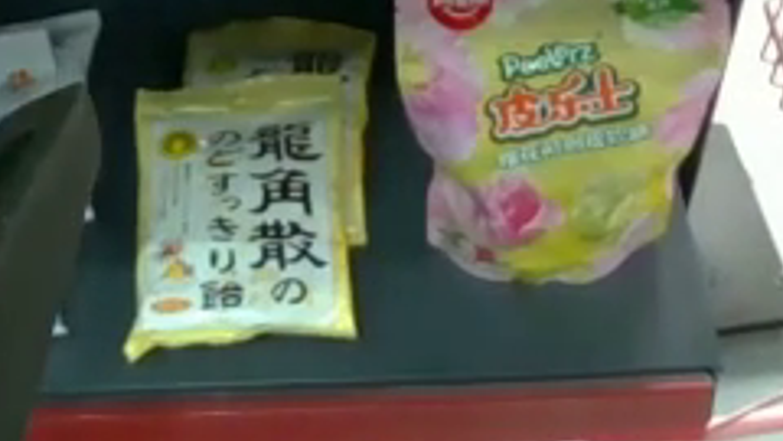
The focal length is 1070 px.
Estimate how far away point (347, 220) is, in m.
0.66
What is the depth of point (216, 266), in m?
0.62
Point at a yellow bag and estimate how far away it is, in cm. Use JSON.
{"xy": [239, 256], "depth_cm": 62.5}
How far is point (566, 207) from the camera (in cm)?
60.0
